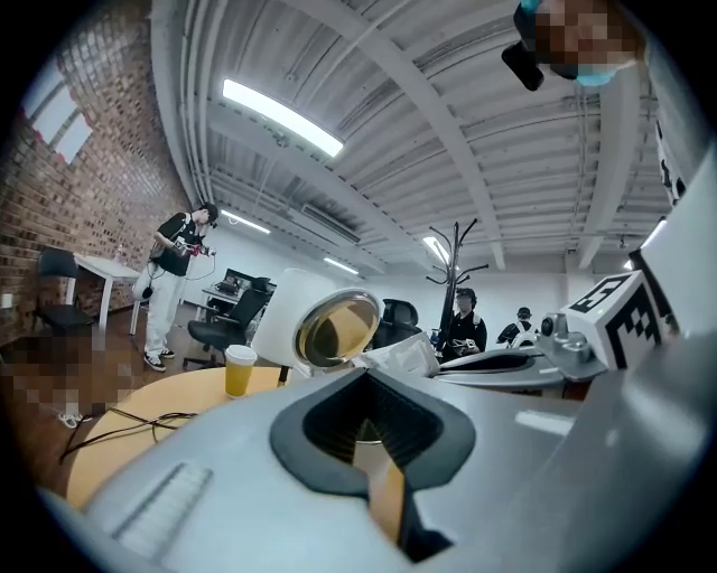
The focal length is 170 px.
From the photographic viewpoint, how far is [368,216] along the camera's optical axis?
2702mm

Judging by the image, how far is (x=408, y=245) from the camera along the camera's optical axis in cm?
335.0

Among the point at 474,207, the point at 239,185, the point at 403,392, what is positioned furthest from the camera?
the point at 239,185

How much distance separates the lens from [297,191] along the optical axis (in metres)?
2.83

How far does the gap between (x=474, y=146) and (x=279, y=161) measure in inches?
90.22

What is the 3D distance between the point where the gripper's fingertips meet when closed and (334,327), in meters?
0.10

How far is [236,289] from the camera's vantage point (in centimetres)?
314.5

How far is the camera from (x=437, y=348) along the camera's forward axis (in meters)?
0.80

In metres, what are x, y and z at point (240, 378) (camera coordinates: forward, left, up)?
(0.368, 0.330, -0.258)

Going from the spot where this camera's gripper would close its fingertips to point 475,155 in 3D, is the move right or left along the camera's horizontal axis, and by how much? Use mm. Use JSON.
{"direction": "right", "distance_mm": 1219}

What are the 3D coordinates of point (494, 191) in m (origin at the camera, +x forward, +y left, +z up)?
(1.703, -1.717, 1.198)

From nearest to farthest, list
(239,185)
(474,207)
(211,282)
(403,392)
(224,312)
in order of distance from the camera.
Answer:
(403,392)
(474,207)
(239,185)
(224,312)
(211,282)

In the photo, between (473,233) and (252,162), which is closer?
(252,162)

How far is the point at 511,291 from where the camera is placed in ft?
9.15

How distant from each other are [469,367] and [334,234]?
3603 millimetres

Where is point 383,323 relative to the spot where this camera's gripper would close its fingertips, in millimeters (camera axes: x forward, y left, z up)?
(1094, -151, -236)

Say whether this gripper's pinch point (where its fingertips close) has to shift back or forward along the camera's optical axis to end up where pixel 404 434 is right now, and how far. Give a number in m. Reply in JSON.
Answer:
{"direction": "back", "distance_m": 0.038}

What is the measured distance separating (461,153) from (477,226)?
1621 mm

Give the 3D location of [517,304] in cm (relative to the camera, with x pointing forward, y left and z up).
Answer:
(265.4, -306.7, -41.3)

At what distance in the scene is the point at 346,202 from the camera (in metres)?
2.45

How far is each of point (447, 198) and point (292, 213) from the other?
2.69 metres

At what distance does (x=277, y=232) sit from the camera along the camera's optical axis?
441.9 cm

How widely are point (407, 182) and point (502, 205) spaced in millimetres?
1400

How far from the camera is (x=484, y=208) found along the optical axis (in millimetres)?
1801

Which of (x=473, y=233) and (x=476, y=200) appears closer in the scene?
(x=476, y=200)

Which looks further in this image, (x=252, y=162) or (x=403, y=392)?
(x=252, y=162)

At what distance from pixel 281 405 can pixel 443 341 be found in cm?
87.6
